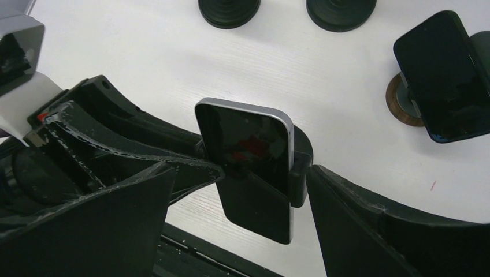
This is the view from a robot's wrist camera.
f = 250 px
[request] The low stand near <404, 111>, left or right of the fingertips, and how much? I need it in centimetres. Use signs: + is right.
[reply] +24.7
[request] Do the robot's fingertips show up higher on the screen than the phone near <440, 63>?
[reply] no
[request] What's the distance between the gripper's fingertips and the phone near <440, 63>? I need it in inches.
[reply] 11.9
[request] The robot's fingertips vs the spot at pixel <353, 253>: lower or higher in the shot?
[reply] higher
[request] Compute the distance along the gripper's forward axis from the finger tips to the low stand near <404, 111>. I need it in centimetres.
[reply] 19.1
